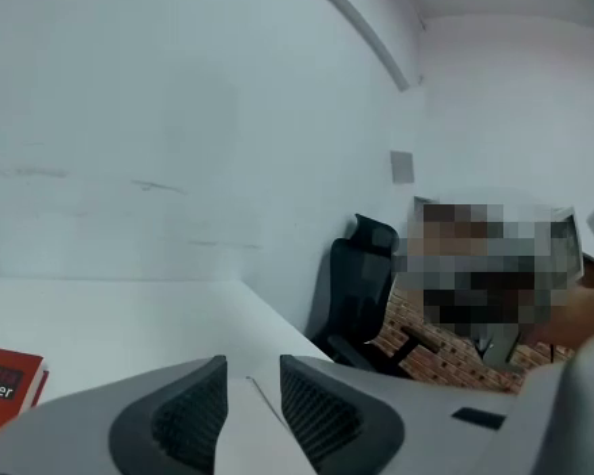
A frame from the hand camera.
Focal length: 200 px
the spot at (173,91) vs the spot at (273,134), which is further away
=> The spot at (273,134).
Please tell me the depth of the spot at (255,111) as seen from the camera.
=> 606 millimetres.
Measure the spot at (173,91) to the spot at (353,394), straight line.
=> 668 millimetres.
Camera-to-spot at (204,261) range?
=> 616 millimetres.
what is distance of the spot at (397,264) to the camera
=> 1228 millimetres.
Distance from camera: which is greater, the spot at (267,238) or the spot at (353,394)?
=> The spot at (267,238).
